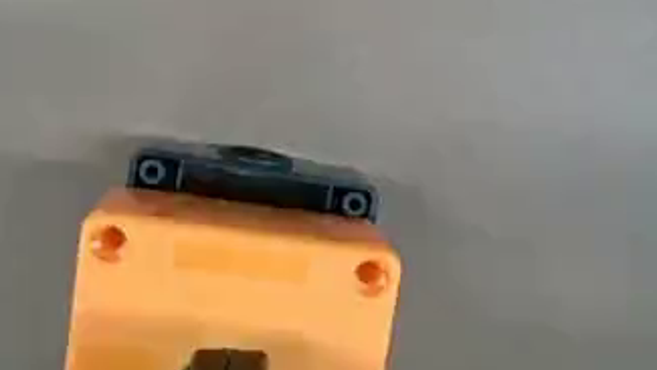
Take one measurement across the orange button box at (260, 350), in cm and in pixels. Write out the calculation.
Real span ≈ 6.9 cm
Edge pixels: (70, 329), (385, 364)
Span in the image = √((385 - 70)² + (364 - 329)²) = 317 px
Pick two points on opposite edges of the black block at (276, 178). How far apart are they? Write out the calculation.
Real span ≈ 6.7 cm
Edge pixels: (134, 159), (372, 192)
Span in the image = √((372 - 134)² + (192 - 159)²) = 240 px
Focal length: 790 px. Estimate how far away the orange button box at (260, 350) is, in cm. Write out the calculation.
Depth = focal length × real span / span in the image = 790 × 6.9 / 317 = 17.2 cm
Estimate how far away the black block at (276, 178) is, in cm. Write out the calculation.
Depth = focal length × real span / span in the image = 790 × 6.7 / 240 = 22.1 cm
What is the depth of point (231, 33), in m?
0.242
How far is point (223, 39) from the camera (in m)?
0.242
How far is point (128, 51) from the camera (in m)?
0.241
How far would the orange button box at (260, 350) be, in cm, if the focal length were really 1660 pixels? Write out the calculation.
Depth = focal length × real span / span in the image = 1660 × 6.9 / 317 = 36.1 cm
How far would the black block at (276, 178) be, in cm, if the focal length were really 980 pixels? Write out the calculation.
Depth = focal length × real span / span in the image = 980 × 6.7 / 240 = 27.4 cm
